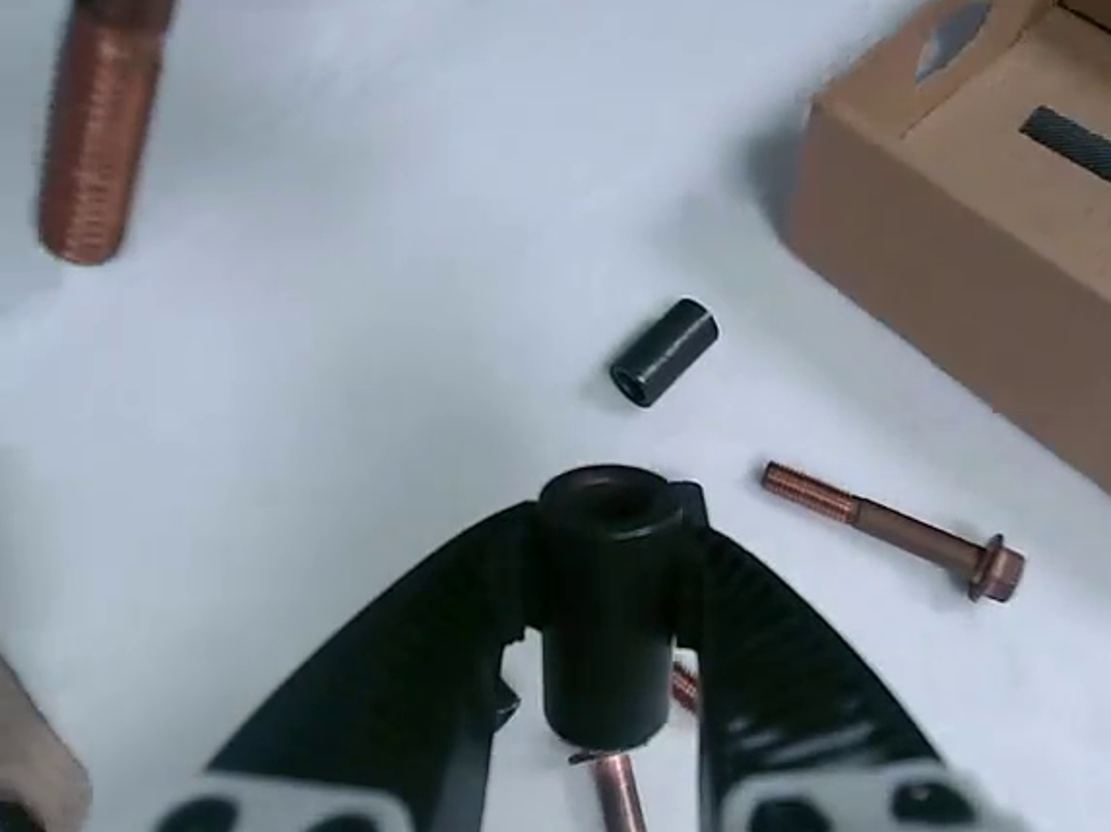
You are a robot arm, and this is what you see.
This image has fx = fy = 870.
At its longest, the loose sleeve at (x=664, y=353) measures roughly four centimetres.
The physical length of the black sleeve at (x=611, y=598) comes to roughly four centimetres.
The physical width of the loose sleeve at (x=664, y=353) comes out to two centimetres.
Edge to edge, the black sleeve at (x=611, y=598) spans two centimetres.
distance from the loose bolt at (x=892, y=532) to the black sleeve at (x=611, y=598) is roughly fourteen centimetres
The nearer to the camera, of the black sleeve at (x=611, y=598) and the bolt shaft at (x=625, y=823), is the black sleeve.
